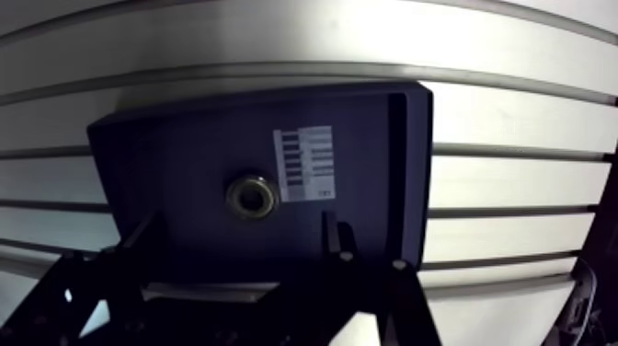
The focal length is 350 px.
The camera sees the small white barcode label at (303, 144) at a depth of 22 cm.
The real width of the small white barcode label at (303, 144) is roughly 4 cm.
